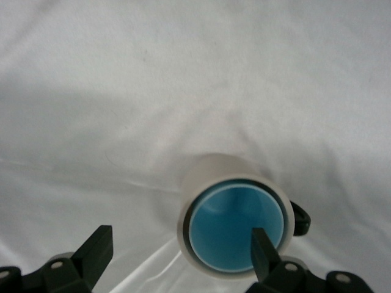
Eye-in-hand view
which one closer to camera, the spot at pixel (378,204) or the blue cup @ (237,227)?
The blue cup @ (237,227)
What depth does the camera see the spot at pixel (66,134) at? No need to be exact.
24 centimeters
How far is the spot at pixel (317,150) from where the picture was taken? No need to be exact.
27 centimeters
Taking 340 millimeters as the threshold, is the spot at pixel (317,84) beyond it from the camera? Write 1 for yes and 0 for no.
0
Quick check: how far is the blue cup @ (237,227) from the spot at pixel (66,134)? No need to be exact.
20 centimeters
